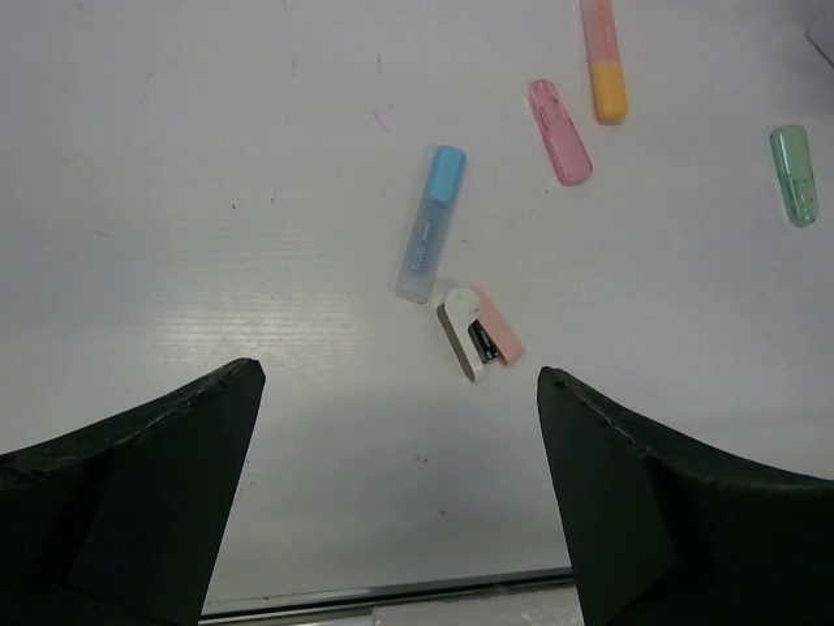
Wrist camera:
**Question:** Edge to edge, how wide is the blue highlighter seen at <421, 260>? Tell me briefly.
**Answer:** Roughly 0.9 in.

**Question:** Edge to edge, how wide is the pink-and-white small stapler seen at <482, 338>? Tell me briefly.
**Answer:** Roughly 1.6 in.

**Question:** Okay, and how long is the blue highlighter seen at <421, 260>? Tell me briefly.
**Answer:** Estimated 4.5 in.

**Question:** Checking: how far is the orange highlighter seen at <606, 77> from the blue highlighter seen at <421, 260>? Tell me briefly.
**Answer:** I get 8.2 in.

